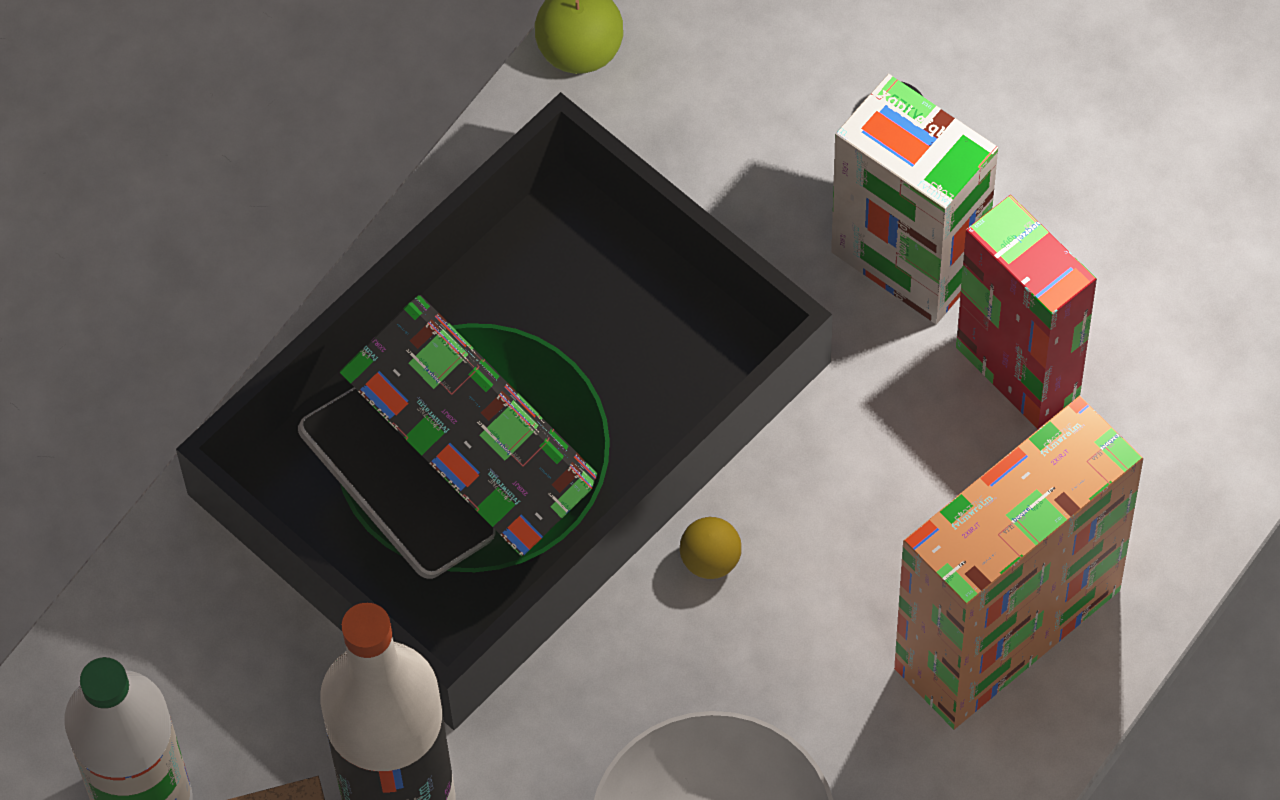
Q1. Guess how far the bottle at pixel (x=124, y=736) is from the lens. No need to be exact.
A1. 10 feet

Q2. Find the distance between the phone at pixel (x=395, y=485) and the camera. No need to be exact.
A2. 10 feet

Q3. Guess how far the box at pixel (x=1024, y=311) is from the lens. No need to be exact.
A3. 10 feet

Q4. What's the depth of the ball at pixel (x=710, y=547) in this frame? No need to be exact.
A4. 10 feet

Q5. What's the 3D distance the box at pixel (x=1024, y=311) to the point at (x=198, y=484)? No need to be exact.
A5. 2 feet

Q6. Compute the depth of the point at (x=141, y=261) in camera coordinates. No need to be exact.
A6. 14 feet

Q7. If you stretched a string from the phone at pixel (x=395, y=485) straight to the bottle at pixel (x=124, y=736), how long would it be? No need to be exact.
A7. 1 foot

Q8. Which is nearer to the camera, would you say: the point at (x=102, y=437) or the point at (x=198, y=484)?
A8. the point at (x=198, y=484)

